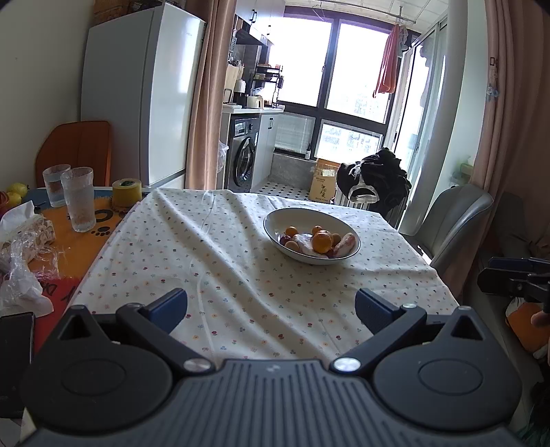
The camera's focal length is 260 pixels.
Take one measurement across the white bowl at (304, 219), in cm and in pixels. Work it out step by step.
Actual span ≈ 20.1 cm
Edge pixels: (263, 221), (357, 252)
Apparent span = sqrt((357 - 263)^2 + (252 - 221)^2) = 99 px
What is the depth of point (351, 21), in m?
2.12
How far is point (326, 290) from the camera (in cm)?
42.1
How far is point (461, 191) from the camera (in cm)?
111.3
